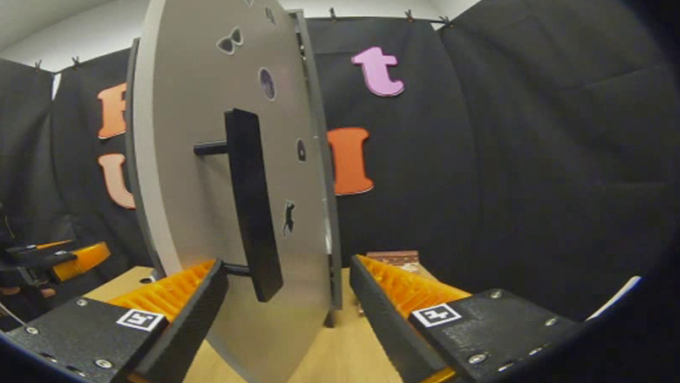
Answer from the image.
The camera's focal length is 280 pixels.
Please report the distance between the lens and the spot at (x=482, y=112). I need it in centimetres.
94.0 centimetres

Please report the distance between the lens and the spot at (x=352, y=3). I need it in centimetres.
142.8 centimetres

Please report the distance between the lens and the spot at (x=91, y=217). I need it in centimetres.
76.9 centimetres

